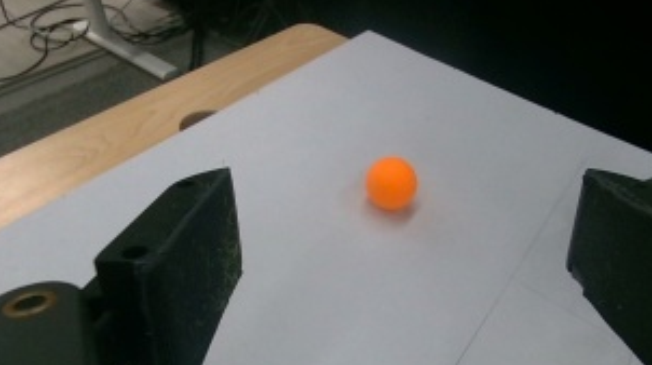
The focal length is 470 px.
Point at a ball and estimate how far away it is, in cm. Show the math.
Location: (394, 182)
Endpoints: (391, 156), (391, 212)
Apparent size = 212 - 156 = 56 px
True size ≈ 4.2 cm
Distance = focal length · true size / apparent size = 470 · 4.2 / 56 = 35.2 cm
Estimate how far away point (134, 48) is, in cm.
173.6
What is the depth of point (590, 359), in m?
0.30
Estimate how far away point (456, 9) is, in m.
1.23
